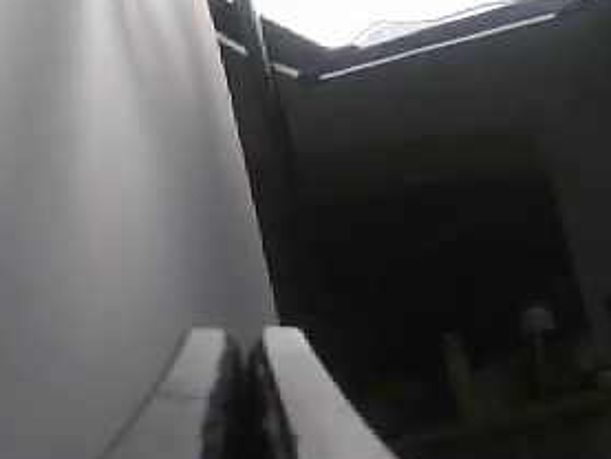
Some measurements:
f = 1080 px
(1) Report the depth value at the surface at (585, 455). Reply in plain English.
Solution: The distance between the lens and the surface at (585, 455) is 3611 millimetres.
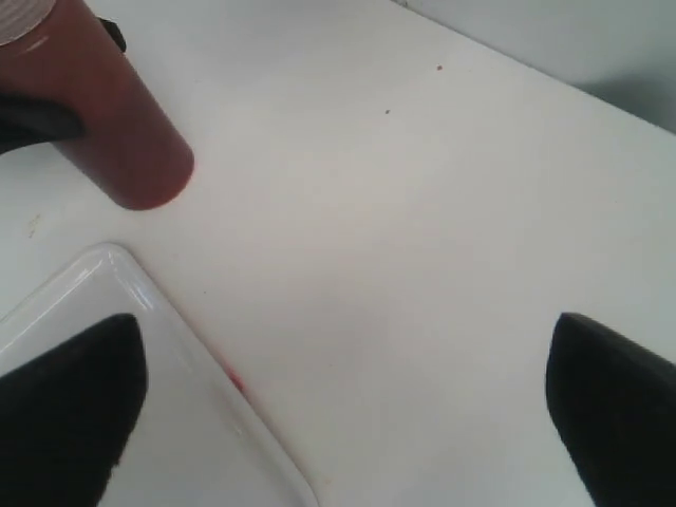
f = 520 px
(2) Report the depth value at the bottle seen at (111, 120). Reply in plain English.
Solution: The distance between the lens and the bottle seen at (111, 120) is 319 millimetres.
